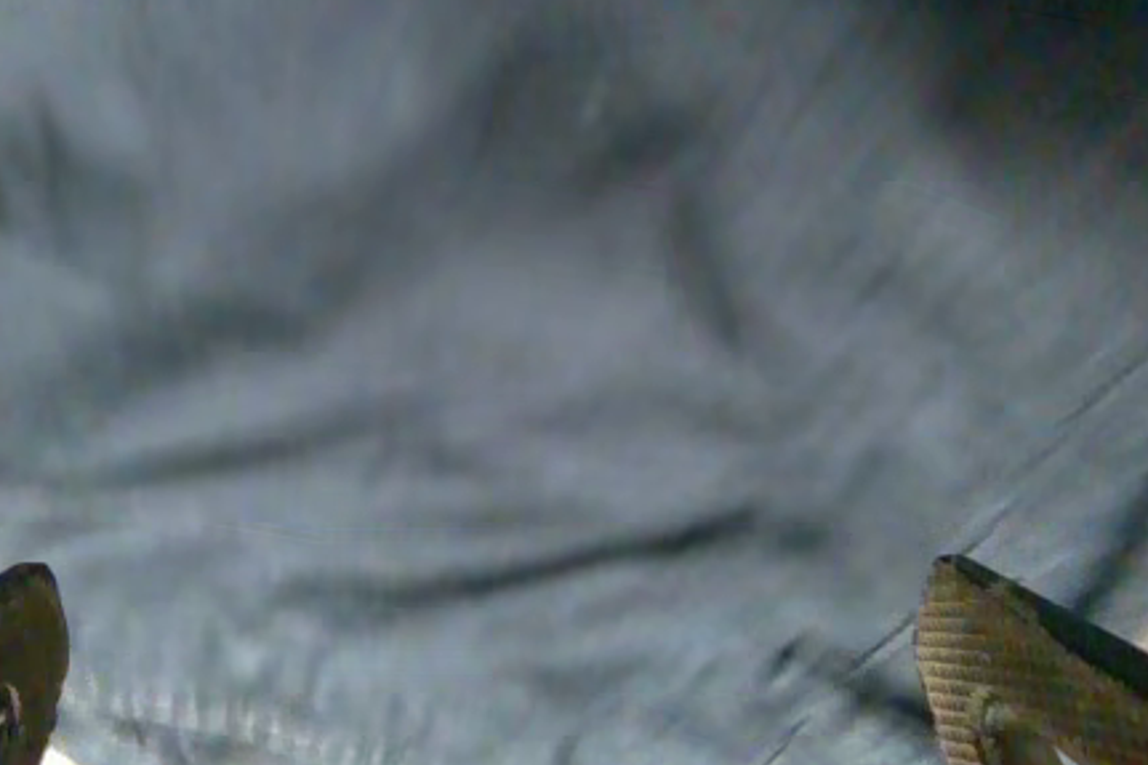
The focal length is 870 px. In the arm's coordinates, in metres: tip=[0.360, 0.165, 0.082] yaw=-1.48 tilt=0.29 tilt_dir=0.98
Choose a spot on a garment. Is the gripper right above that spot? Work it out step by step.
Garment: at (542, 262)
Going straight down, the gripper lands at: (584, 375)
Offset right in the image ~ -0.009 m
Offset up in the image ~ 0.024 m
Image right, in the arm's axes = (cos(yaw), sin(yaw)) = (cos(-1.48), sin(-1.48)) = (0.091, -0.996)
Image up, in the arm's axes = (-sin(yaw), cos(yaw)) = (0.996, 0.091)
Move = offset right * image right + offset up * image up = -0.009 * (0.091, -0.996) + 0.024 * (0.996, 0.091) = (0.023, 0.011) m
Goal = tip + move = (0.360, 0.165) + (0.023, 0.011) = (0.383, 0.176) m
Distance to move = sqrt(0.023**2 + 0.011**2) = 0.025 m
Lined up (within 0.02 m)? 0.025 >= 0.02, so no
